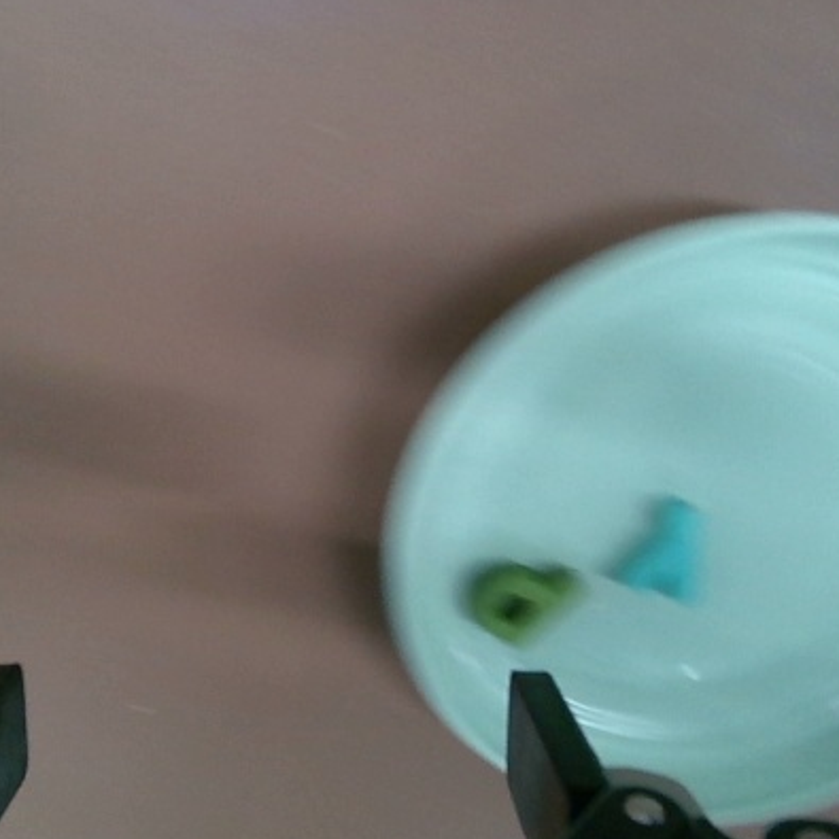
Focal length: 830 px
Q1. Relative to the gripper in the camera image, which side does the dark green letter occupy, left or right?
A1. right

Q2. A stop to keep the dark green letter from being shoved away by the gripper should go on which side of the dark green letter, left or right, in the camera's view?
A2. right

